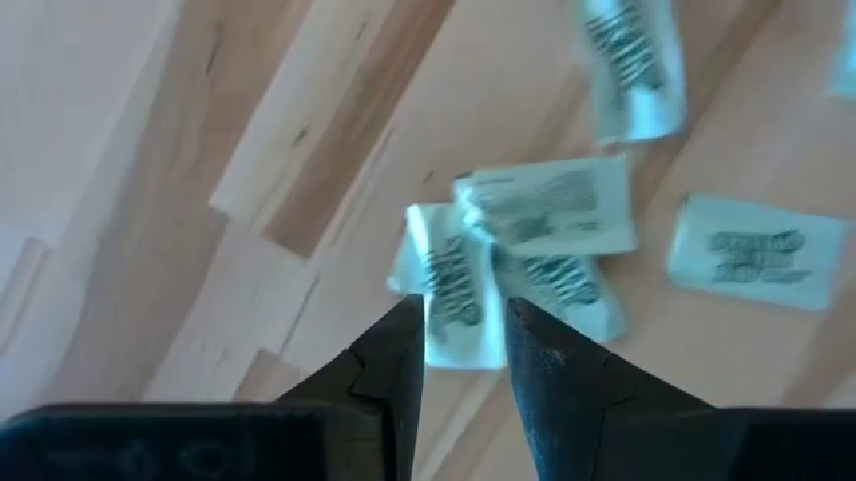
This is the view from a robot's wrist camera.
Question: To reach the white packet @ <629, 27>, which way would the pale sweetener packet @ <759, 253> need to slide across the image, right or left?
A: right
B: left
Answer: B

Question: Is the gripper's fingertip position past the pale sweetener packet @ <759, 253> after moving 0.1 meters forward?
A: No
B: Yes
Answer: B

Question: Picture-wise, is the pale sweetener packet @ <759, 253> up or down from the white packet @ <629, 27>?
A: up
B: down
Answer: B

